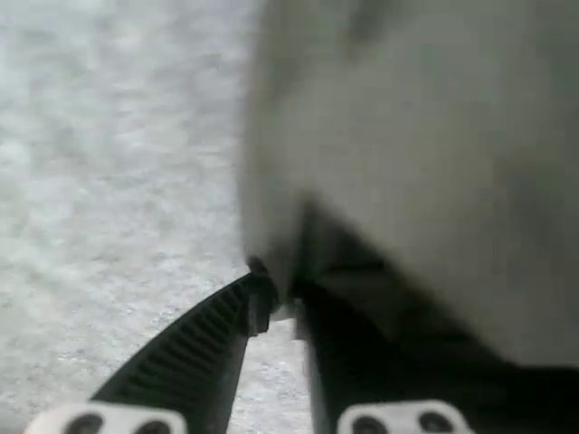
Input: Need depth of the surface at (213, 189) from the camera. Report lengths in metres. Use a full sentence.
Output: The range from the camera to the surface at (213, 189) is 0.099 metres.
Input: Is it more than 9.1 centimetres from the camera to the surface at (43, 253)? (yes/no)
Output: Yes.
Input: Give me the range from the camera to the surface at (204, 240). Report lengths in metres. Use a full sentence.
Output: The camera sees the surface at (204, 240) at a depth of 0.112 metres.
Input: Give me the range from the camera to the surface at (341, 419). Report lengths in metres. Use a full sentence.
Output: In this image, the depth of the surface at (341, 419) is roughly 0.074 metres.
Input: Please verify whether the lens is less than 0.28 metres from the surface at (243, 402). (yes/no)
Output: Yes.
